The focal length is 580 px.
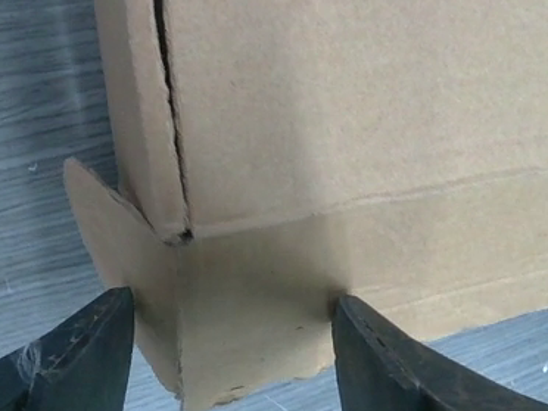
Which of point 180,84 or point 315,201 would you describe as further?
point 315,201

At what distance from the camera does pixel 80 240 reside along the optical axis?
166mm

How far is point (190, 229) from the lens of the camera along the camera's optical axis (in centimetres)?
11.3

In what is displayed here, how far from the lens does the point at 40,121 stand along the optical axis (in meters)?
0.155

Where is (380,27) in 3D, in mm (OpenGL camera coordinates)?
(21, 36, -120)

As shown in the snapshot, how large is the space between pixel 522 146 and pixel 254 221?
2.87 inches

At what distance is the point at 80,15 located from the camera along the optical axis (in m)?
0.153

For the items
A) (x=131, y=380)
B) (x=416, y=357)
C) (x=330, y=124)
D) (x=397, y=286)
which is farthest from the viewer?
(x=131, y=380)

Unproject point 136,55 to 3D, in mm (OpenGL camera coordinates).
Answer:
(-24, 26, -101)

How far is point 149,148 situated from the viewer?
107 millimetres

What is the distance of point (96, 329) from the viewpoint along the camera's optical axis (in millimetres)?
111

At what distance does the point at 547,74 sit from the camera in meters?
0.144

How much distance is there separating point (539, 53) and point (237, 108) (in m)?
0.078

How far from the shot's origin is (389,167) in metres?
0.131

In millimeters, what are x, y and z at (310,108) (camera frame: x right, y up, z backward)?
(7, 19, -118)

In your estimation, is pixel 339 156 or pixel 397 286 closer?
pixel 339 156

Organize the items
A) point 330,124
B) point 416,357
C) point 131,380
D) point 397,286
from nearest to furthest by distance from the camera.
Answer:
point 416,357
point 330,124
point 397,286
point 131,380

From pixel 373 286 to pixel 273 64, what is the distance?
63 millimetres

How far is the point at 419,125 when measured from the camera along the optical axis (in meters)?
0.131

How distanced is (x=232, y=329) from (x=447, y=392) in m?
0.058

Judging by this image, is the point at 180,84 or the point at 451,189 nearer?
the point at 180,84

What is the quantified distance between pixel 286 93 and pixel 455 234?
6.2 centimetres
